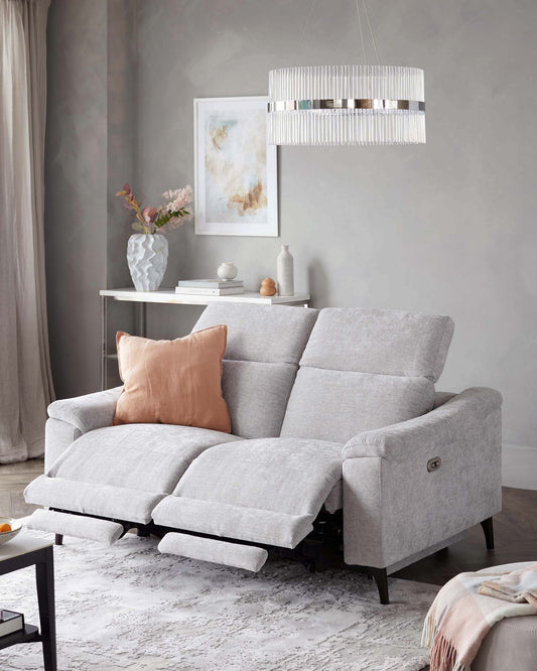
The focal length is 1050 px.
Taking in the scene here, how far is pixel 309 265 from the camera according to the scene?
19.5 ft

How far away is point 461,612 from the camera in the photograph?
277cm

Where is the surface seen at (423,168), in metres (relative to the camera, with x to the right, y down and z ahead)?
(0.83, -0.89, 5.58)

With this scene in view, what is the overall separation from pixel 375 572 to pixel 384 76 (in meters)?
1.78

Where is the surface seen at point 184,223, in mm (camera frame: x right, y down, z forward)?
(-513, -690, 6418)

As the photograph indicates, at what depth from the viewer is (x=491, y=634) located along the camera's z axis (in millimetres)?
2662

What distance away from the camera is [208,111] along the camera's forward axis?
20.4ft

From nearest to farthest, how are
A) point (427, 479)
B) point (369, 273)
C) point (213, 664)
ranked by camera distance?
1. point (213, 664)
2. point (427, 479)
3. point (369, 273)

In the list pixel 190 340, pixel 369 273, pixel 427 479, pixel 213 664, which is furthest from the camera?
pixel 369 273

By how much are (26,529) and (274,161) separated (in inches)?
106

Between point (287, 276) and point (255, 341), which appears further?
point (287, 276)

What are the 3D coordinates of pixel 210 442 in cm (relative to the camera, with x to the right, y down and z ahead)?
(-24, 43, 422)

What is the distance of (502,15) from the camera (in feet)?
17.3

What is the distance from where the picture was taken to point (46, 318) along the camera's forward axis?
20.9ft

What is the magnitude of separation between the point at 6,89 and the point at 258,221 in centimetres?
163

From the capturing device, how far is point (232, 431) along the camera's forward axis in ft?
15.0

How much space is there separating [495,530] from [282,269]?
1.90 meters

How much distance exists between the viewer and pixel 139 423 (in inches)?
179

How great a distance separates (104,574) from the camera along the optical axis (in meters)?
4.02

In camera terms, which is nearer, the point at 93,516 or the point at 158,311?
the point at 93,516

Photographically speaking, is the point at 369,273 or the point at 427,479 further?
the point at 369,273

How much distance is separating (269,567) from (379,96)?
6.09 feet

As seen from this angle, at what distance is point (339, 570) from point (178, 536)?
2.22 feet
